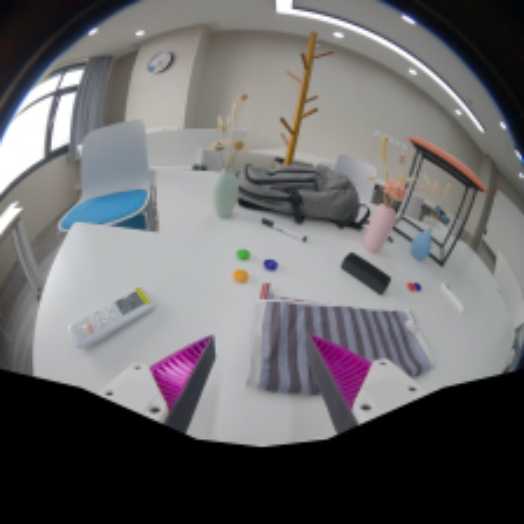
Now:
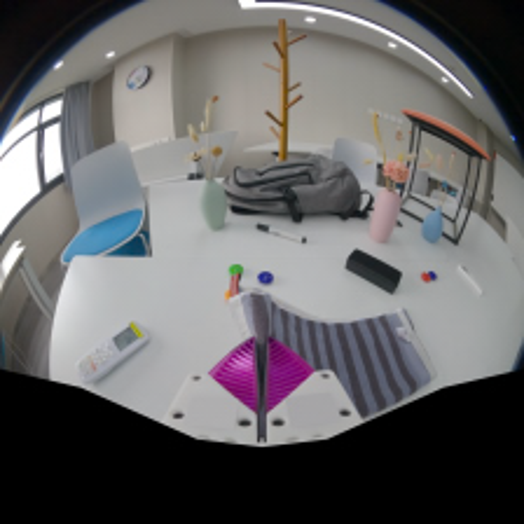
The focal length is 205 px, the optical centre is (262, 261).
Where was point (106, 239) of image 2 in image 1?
[109, 212]
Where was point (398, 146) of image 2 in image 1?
[400, 168]
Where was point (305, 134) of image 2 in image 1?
[311, 146]
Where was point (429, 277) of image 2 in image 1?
[414, 287]
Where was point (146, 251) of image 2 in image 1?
[148, 228]
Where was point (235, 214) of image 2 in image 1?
[241, 206]
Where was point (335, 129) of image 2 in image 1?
[340, 145]
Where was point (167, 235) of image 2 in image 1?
[175, 215]
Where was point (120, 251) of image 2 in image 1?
[122, 226]
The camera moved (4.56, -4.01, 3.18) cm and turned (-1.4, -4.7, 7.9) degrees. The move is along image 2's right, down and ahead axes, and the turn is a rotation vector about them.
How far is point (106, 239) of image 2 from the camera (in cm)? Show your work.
In image 1: (109, 212)
Lens distortion: too large to triangulate
Depth by eye ≈ 63.3 cm
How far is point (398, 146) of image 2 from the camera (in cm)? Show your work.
In image 1: (400, 168)
Lens distortion: too large to triangulate
Depth by eye ≈ 202.2 cm
